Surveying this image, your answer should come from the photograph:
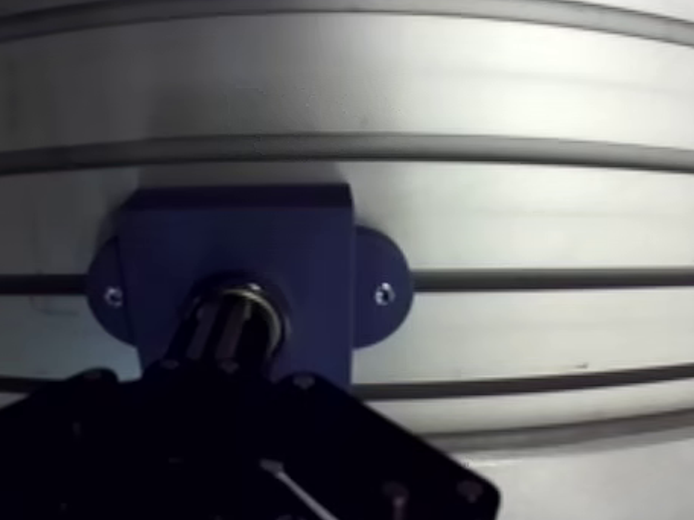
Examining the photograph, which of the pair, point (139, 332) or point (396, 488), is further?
point (139, 332)

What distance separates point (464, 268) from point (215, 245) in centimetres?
9.1

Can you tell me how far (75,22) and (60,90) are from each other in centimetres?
2.5

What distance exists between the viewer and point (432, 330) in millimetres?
223

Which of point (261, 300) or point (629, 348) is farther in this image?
point (629, 348)

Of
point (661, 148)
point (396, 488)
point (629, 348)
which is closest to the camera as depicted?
point (396, 488)

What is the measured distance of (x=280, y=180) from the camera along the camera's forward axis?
0.196 m

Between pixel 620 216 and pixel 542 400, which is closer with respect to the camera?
pixel 620 216

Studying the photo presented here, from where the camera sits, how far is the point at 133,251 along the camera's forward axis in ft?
0.584

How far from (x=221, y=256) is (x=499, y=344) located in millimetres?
117

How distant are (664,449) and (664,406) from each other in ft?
0.071

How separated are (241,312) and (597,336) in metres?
0.151

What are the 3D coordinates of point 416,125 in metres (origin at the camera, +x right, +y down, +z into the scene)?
(0.023, -0.045, 0.190)

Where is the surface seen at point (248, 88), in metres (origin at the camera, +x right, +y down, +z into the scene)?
(-0.032, -0.056, 0.183)

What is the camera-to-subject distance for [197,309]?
17.2cm

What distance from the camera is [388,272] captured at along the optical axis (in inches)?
7.93

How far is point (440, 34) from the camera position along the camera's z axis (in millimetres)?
179

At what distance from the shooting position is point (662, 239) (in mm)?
212

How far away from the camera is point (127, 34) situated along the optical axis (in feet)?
0.567

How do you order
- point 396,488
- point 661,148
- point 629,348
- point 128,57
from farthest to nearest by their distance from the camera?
point 629,348
point 661,148
point 128,57
point 396,488

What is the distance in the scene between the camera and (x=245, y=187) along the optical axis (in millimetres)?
192

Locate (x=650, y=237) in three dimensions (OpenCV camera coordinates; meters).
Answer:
(0.122, -0.009, 0.211)

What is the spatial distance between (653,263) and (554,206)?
0.056 m
